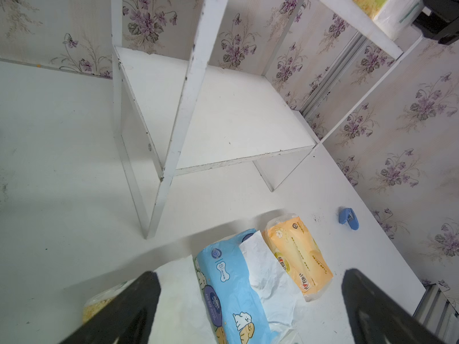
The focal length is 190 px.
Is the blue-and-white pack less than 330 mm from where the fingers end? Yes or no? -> Yes
